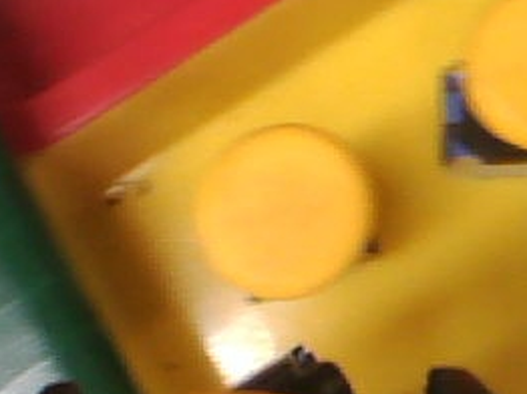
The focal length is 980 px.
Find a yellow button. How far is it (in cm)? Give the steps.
Location: (286, 195)
Endpoints: (220, 274), (347, 148)
Apparent span = √((347 - 220)² + (274 - 148)²) = 179 px
True span ≈ 3.7 cm
Depth = focal length × true span / apparent span = 980 × 3.7 / 179 = 20.3 cm
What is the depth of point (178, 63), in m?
0.258
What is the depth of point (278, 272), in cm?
20.2
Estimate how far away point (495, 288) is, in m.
0.278
